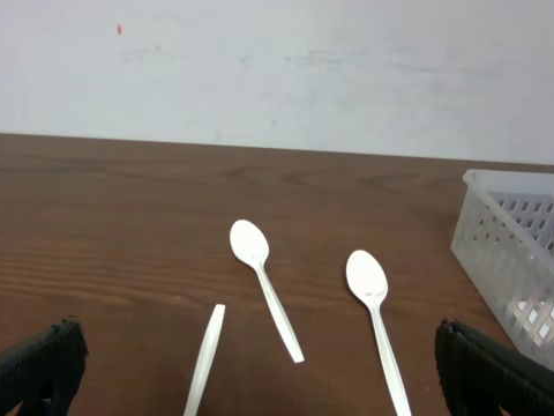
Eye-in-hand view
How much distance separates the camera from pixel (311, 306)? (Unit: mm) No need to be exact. ~332 mm
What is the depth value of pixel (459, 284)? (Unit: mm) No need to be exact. ~375 mm
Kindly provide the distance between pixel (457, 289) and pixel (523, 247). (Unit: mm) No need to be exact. ~91 mm
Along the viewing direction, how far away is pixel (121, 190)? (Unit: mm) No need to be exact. ~473 mm
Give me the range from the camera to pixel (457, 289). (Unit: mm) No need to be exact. ~370 mm
